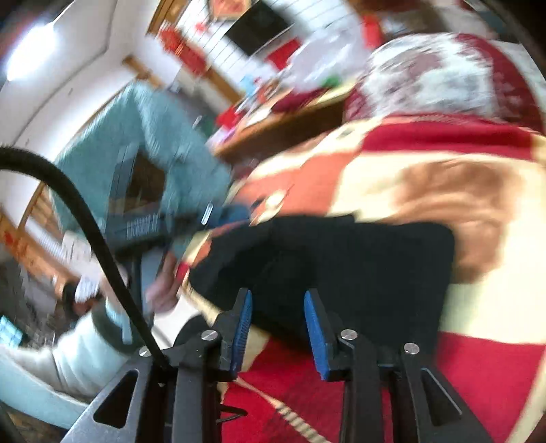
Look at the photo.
Q: Depth to pixel 378,406, please.
1: 7.9cm 2: 15.3cm 3: 4.1cm
A: 3
Q: How far is pixel 350,184 from me, looking through this camera?
1: 10.1cm 2: 26.9cm 3: 16.5cm 4: 43.8cm
A: 2
Q: the depth at pixel 137,224?
1: 14.2cm 2: 23.6cm
A: 1
Q: Estimate how far from the lens pixel 285,351 is.
1: 19.8cm 2: 13.1cm
A: 1
Q: Of pixel 309,360 and pixel 201,200, which sits deeper in the scene?
1: pixel 201,200 2: pixel 309,360
A: 1
Q: Pixel 329,358 is how far from the camera?
1: 12.9cm 2: 3.4cm 3: 6.6cm 4: 1.7cm
A: 3
